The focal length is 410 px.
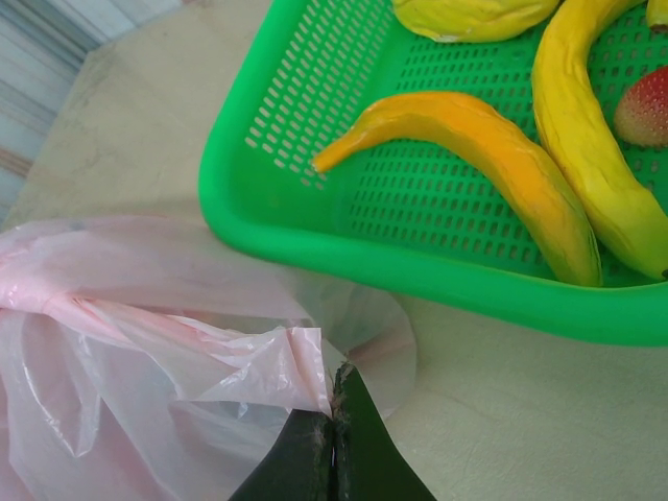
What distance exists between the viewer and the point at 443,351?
0.23 m

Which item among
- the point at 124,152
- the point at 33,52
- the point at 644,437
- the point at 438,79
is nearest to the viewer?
the point at 644,437

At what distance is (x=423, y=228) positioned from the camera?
0.835 ft

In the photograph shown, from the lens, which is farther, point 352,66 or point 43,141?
point 43,141

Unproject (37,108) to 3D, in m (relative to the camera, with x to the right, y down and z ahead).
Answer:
(-0.530, -0.252, 0.733)

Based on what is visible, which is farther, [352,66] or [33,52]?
[33,52]

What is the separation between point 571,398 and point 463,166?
0.459 feet

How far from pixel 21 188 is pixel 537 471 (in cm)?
85.4

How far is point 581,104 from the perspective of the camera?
0.654 feet

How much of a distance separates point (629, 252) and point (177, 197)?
0.38 metres

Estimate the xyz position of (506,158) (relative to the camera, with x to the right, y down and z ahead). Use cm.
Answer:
(8.8, -4.5, 20.6)

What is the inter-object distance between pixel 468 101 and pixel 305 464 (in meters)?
0.23

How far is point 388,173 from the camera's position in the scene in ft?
0.93

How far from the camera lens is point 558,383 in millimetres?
194

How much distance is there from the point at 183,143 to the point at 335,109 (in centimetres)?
22.8

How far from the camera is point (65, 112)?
68.1cm

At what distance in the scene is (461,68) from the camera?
0.947ft

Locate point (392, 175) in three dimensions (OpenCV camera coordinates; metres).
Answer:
(0.042, -0.049, 0.281)

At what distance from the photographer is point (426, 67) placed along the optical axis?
11.98 inches

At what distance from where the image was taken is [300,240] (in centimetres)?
18.0

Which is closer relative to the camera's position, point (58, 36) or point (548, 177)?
point (548, 177)

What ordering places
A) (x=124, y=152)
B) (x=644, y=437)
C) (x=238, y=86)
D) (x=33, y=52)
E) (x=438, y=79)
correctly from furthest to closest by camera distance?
1. (x=33, y=52)
2. (x=124, y=152)
3. (x=438, y=79)
4. (x=238, y=86)
5. (x=644, y=437)

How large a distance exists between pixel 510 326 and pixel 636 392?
0.190ft
